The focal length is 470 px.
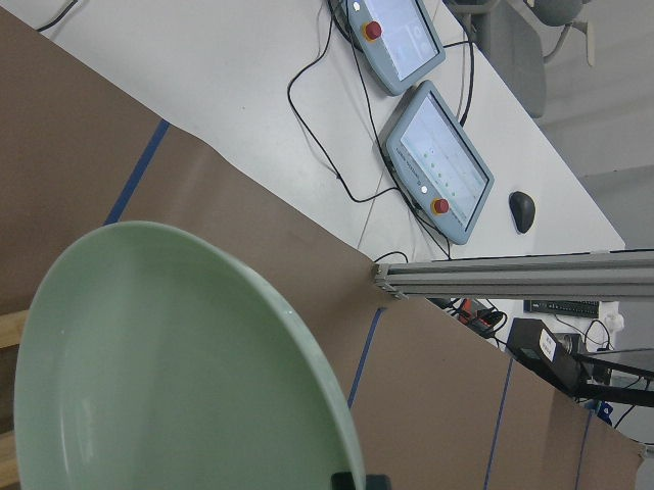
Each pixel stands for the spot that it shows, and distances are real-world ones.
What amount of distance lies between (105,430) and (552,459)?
1.087 metres

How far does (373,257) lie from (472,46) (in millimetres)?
627

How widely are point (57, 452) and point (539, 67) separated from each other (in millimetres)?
2305

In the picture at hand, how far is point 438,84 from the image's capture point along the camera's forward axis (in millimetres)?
1035

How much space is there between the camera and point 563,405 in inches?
42.97

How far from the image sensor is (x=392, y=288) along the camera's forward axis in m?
0.709

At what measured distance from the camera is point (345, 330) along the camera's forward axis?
679mm

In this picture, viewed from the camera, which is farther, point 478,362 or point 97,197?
point 478,362

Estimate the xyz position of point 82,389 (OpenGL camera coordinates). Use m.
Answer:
(-0.119, -0.069, -0.230)

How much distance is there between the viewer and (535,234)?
1.276 metres

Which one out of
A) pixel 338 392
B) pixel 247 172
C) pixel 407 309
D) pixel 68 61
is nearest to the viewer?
pixel 338 392

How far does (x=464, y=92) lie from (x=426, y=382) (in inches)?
26.74

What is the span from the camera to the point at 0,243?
16.74 inches

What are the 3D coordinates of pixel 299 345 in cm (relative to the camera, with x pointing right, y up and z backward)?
(-1.0, -3.8, -18.1)

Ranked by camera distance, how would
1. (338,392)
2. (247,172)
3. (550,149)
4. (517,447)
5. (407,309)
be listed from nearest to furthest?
(338,392) → (247,172) → (407,309) → (517,447) → (550,149)

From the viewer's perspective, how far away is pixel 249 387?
0.682 ft

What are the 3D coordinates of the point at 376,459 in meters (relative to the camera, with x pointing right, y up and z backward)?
(0.074, -0.316, -0.704)

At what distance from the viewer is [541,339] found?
1.118m

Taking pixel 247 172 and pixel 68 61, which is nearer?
pixel 68 61

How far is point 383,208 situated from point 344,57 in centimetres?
28.3

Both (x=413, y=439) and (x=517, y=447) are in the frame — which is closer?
(x=413, y=439)

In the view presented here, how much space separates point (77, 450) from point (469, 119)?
3.473ft

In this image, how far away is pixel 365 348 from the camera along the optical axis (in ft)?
2.298
